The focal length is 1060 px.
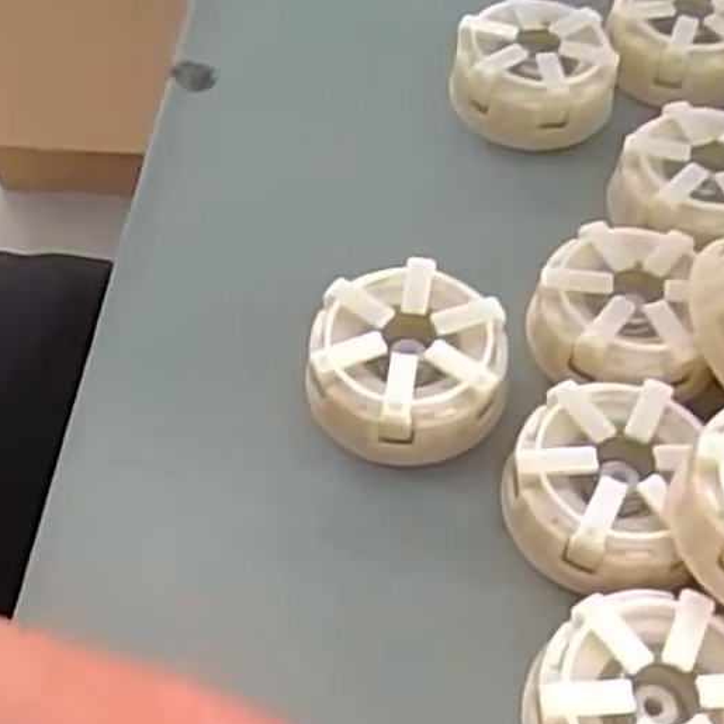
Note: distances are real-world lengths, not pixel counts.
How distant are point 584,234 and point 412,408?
0.292 feet

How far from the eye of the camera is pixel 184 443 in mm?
340

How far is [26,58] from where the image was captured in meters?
1.204

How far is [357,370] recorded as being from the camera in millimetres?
322

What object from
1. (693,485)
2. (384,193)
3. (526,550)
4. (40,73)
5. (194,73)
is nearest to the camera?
(693,485)

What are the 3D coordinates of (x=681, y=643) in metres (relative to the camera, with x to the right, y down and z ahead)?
(0.082, 0.072, 0.267)

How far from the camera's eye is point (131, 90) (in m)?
1.195

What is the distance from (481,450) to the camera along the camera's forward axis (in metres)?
0.329

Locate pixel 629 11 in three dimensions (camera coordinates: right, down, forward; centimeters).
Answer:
(10.4, -13.5, 41.3)

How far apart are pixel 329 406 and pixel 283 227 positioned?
10.97 inches

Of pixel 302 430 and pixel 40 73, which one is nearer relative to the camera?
pixel 302 430

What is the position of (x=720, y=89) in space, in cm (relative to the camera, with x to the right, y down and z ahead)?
(13.8, -10.5, 40.9)

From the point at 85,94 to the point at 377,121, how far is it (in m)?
0.818

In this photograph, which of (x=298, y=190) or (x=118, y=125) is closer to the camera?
(x=298, y=190)

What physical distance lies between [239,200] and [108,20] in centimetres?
60.9

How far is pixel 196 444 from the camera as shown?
0.340 m

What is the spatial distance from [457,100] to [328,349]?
0.461ft

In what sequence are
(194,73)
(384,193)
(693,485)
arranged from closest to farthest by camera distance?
(693,485), (194,73), (384,193)

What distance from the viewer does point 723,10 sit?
15.84 inches

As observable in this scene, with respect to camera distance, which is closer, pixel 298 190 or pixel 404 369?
pixel 404 369

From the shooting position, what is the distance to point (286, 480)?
12.89 inches

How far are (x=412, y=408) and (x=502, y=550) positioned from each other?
0.050 meters

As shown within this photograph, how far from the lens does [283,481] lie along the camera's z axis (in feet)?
1.075
